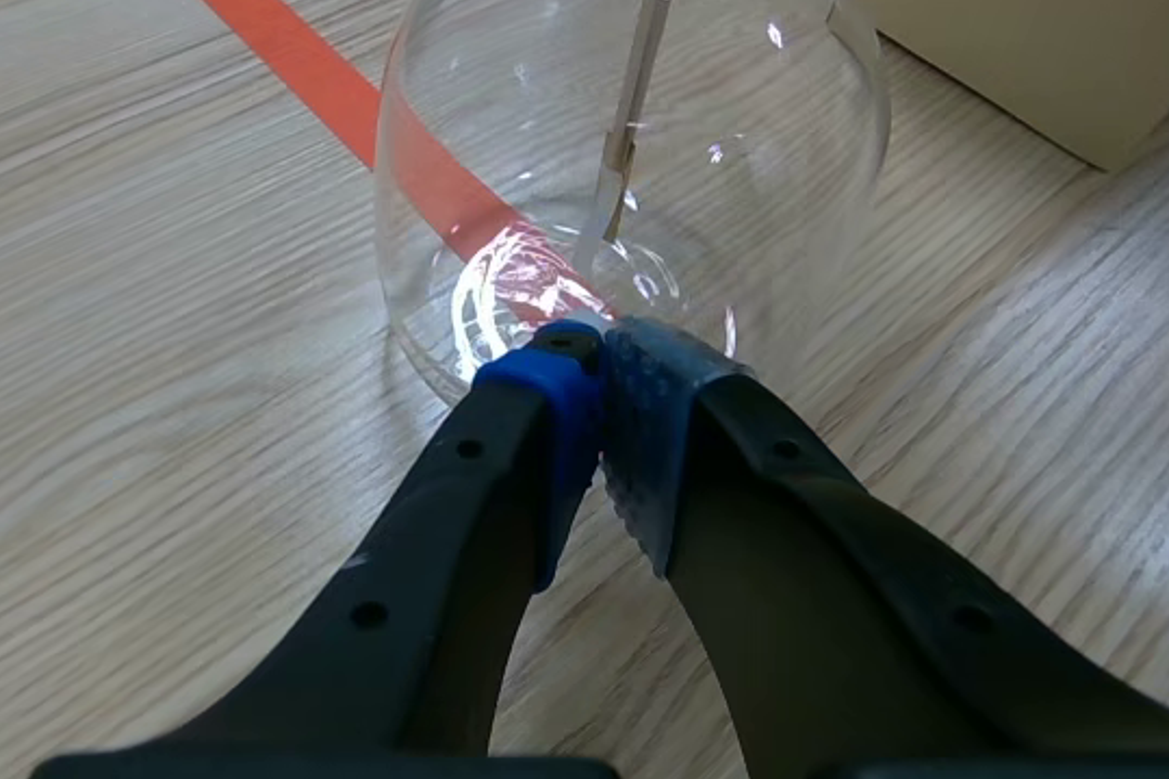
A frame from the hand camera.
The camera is 16.4 centimeters above the work surface.
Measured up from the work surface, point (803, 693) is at 8.0 centimeters.
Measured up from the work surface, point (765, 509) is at 8.6 centimeters.
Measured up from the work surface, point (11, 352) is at 0.0 centimeters.
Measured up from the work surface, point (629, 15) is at 9.4 centimeters.
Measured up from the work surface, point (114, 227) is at 0.0 centimeters.
